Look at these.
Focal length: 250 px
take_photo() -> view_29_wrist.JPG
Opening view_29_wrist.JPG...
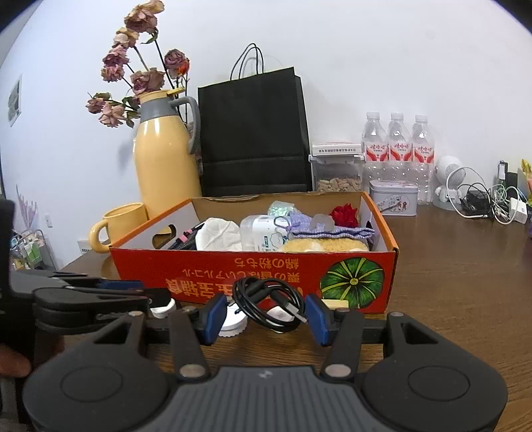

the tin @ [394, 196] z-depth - 46.2 cm
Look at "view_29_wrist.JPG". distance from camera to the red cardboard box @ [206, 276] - 24.5 cm
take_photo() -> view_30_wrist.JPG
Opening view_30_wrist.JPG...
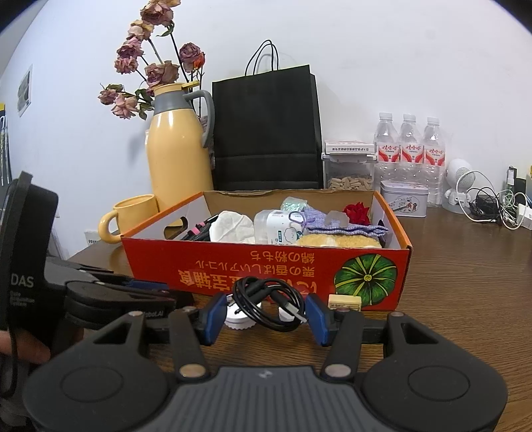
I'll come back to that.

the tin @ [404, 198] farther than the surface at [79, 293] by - 34.4 cm
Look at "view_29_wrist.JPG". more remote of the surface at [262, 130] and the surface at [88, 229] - The surface at [88, 229]
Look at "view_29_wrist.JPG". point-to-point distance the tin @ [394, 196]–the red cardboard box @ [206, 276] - 41.3 cm
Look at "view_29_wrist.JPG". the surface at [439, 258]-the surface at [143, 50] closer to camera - The surface at [439, 258]
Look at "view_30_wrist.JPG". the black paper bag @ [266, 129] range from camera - 52.3 cm
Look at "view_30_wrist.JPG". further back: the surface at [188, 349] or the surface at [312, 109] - The surface at [312, 109]
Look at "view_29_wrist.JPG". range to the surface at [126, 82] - 65.0 cm
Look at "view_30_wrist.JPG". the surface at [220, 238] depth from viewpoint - 29.6 cm
